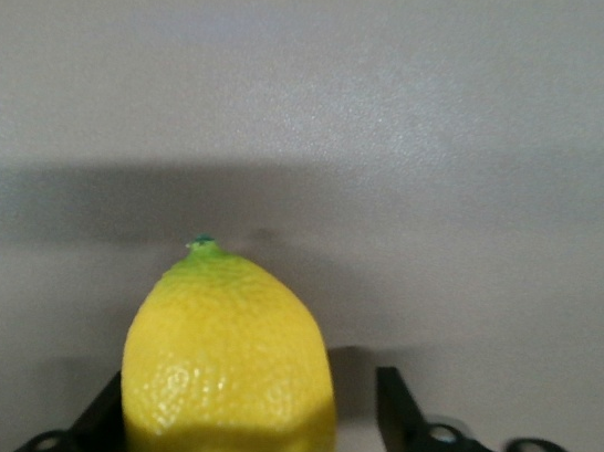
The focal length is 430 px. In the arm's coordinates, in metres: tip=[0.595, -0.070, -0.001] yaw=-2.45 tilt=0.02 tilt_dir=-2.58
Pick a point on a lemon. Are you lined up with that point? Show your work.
Lemon: pixel (225, 370)
Spot straight below the gripper: (260, 377)
Error right in the image ≈ -0.007 m
Error up in the image ≈ 0.028 m
Image right, in the arm's axes = (cos(yaw), sin(yaw)) = (cos(-2.45), sin(-2.45)) = (-0.770, -0.638)
Image up, in the arm's axes = (-sin(yaw), cos(yaw)) = (0.638, -0.770)
Move = error right × image right + error up × image up = -0.007 × (-0.770, -0.638) + 0.028 × (0.638, -0.770) = (0.023, -0.017) m
Goal = tip + move = (0.595, -0.070) + (0.023, -0.017) = (0.618, -0.087) m
Length of the move = √(0.023² + (-0.017)²) = 0.029 m
Lined up (within 0.02 m)? 0.029 ≥ 0.02, so no
